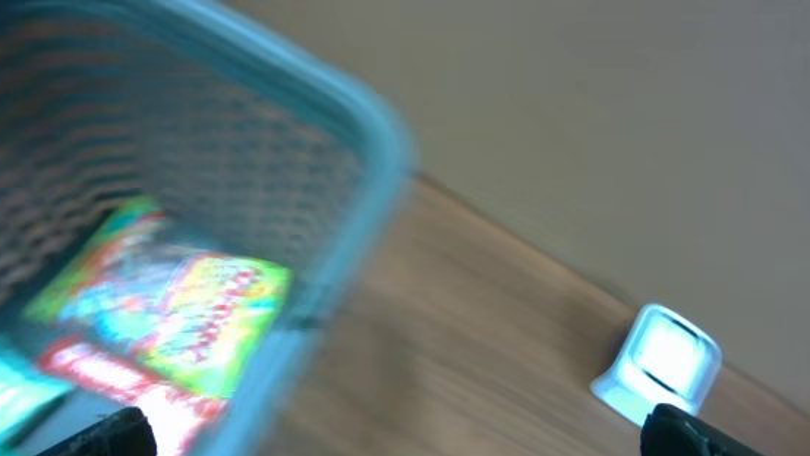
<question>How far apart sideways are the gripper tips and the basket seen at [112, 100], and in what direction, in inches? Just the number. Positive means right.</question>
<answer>-9</answer>
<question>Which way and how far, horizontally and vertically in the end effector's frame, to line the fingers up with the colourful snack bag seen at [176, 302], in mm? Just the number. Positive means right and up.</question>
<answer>(-207, -152)</answer>
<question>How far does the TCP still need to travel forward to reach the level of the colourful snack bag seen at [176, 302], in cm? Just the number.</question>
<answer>31</answer>
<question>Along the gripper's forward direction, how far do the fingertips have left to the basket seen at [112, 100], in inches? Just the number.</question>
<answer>13</answer>
